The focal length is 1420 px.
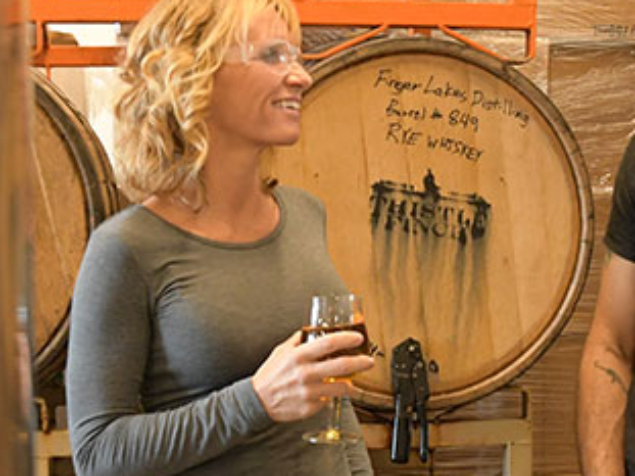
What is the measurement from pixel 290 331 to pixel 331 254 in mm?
777

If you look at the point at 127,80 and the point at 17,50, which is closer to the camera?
the point at 17,50

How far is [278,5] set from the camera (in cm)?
243

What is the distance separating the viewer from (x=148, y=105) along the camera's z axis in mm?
2333

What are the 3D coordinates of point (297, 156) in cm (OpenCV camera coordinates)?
(-4, -17, 298)

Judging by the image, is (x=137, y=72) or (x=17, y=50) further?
(x=137, y=72)

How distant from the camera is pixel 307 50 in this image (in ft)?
11.9

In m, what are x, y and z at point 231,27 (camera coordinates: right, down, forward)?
(-0.14, -0.34, 2.36)

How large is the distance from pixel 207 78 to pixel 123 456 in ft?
2.04

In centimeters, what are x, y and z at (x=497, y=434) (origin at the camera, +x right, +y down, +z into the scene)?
(39, 43, 310)

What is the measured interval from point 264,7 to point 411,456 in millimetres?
1288

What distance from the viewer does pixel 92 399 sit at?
2.21 metres

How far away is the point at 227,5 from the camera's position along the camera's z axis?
2365 mm

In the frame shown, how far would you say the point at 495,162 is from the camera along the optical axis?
3.09 m

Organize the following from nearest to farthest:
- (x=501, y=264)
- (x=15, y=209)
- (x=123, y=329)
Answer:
1. (x=15, y=209)
2. (x=123, y=329)
3. (x=501, y=264)

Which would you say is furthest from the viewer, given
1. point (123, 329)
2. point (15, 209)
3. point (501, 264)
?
point (501, 264)

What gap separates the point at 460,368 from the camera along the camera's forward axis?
3056mm

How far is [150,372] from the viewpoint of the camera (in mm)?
2273

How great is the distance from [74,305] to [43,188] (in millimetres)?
755

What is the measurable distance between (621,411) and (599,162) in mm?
1280

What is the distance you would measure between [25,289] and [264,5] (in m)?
2.05

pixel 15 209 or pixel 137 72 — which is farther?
pixel 137 72

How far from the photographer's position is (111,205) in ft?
9.74
